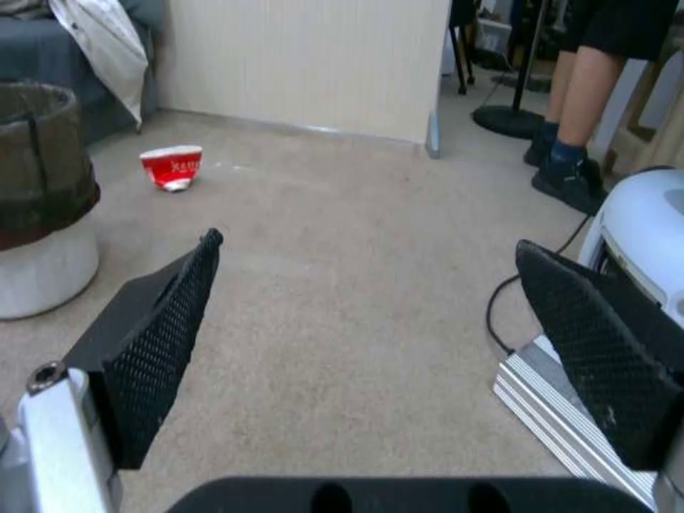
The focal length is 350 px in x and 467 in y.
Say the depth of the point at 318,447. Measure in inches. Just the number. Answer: 17.7
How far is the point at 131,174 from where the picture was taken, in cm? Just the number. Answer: 101.6
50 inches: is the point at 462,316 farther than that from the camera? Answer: no
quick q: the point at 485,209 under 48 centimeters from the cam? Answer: no
